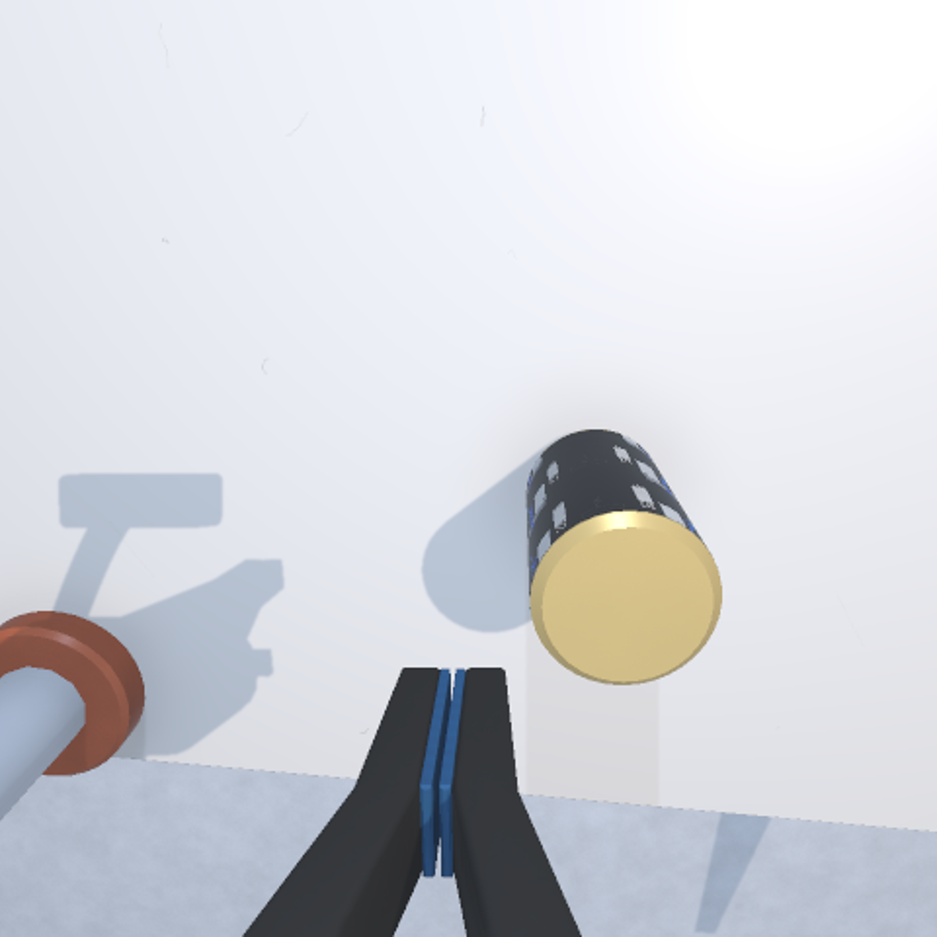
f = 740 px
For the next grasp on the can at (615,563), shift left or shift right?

Right, I think.

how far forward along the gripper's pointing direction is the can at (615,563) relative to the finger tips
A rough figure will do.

12 cm ahead.

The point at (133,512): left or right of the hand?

Left, judging by the image.

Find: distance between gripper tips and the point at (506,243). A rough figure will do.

I'd put it at 25 cm.

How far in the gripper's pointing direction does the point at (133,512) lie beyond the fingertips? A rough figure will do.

24 cm from the fingertips.

